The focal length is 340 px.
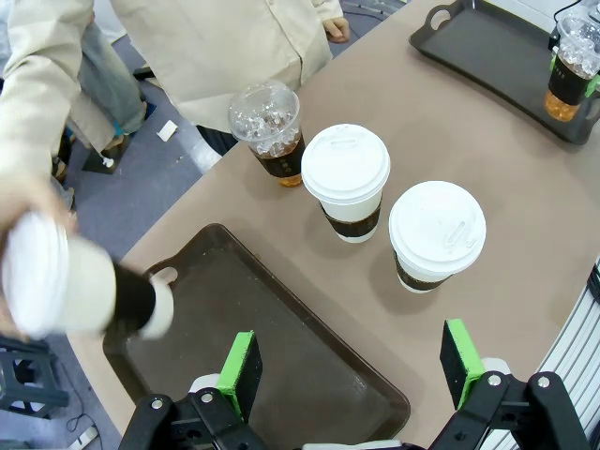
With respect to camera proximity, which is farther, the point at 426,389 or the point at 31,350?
the point at 31,350

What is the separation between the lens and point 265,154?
0.426m

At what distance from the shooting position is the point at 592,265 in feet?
1.211

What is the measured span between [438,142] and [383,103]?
4.68 inches

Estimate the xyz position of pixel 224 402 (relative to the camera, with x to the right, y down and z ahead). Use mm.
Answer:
(-22, 51, 89)

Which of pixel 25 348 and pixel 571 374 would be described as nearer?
pixel 571 374

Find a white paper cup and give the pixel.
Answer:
(65, 280)

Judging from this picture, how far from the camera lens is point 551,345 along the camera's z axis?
351 mm

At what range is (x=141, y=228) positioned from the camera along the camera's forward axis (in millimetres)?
1635

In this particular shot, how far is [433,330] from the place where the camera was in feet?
1.314

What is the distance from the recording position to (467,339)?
11.2cm

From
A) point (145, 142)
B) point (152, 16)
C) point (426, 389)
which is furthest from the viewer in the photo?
point (145, 142)

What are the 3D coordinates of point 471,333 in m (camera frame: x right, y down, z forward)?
(0.221, 0.134, 0.387)

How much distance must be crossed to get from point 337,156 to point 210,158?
1.481 metres

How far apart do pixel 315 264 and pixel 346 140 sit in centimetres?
19.5

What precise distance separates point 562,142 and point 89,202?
2214 mm

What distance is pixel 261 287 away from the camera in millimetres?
471

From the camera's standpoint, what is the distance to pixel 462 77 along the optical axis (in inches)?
21.06
